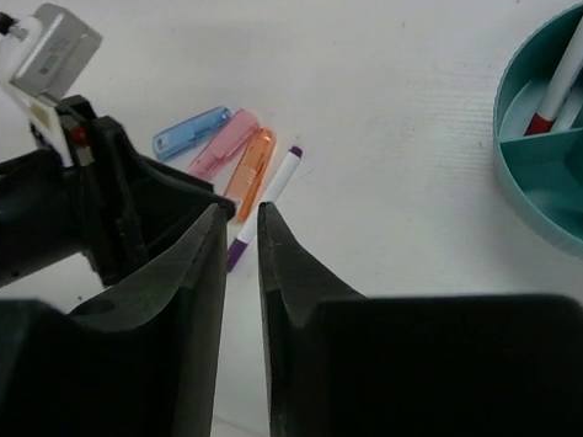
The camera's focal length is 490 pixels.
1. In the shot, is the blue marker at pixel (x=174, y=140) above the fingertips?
Yes
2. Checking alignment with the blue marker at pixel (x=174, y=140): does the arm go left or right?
Left
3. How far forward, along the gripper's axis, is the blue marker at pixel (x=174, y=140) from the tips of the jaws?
About 0.224m
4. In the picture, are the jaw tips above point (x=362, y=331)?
Yes
